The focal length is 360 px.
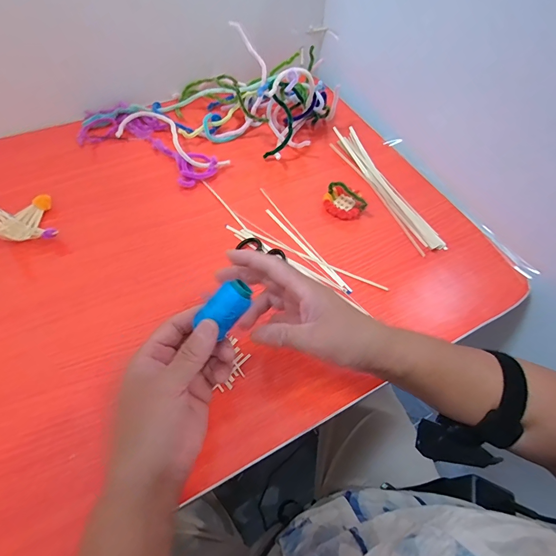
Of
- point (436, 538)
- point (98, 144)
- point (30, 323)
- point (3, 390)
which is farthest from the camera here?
point (98, 144)

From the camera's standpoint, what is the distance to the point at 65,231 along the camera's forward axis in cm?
46.7

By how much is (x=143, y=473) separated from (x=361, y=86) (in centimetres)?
74.4

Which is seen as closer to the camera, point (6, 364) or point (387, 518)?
point (387, 518)

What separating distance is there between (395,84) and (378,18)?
110mm

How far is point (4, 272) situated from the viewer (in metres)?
0.429

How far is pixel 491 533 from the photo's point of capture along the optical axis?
226 mm

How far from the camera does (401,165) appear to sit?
23.50 inches

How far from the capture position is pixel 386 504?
342 mm

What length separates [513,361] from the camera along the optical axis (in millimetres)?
329

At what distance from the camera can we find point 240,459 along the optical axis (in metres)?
0.336

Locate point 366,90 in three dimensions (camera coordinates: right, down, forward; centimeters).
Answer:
(17.6, -37.4, 71.1)

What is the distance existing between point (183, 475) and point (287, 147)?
49.9cm

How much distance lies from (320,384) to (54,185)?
1.503 feet

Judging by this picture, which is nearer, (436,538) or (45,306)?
(436,538)

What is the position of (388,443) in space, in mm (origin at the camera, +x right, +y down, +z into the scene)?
(169, 254, 547)

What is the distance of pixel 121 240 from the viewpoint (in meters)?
0.469

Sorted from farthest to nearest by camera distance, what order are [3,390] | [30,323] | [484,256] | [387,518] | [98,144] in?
[98,144] > [484,256] > [30,323] > [3,390] > [387,518]

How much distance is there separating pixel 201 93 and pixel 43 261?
37.2 cm

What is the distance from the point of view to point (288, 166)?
1.866 ft

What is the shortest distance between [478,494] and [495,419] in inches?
4.63

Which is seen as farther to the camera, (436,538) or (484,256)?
(484,256)

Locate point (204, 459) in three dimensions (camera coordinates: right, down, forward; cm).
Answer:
(-6.9, 17.0, 33.4)
